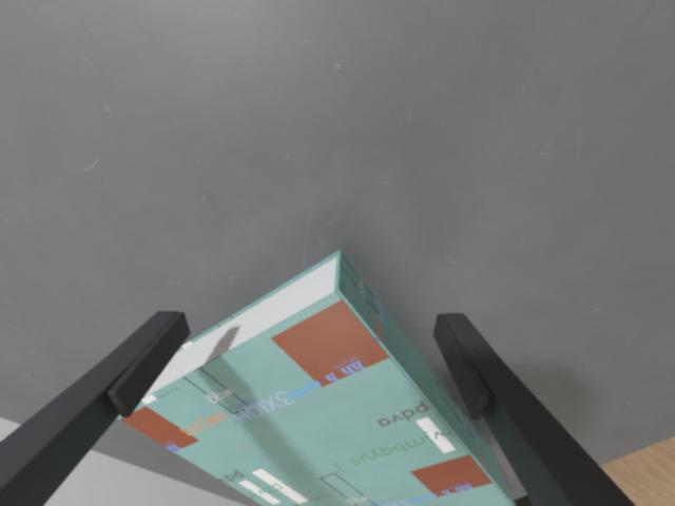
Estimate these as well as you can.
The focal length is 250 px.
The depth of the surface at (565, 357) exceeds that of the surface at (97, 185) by 4 centimetres.
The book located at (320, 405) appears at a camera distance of 12 centimetres.
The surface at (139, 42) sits 9 centimetres from the camera.
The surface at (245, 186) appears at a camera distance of 11 centimetres.
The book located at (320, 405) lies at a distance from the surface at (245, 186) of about 11 centimetres.
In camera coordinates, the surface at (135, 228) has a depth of 12 centimetres.
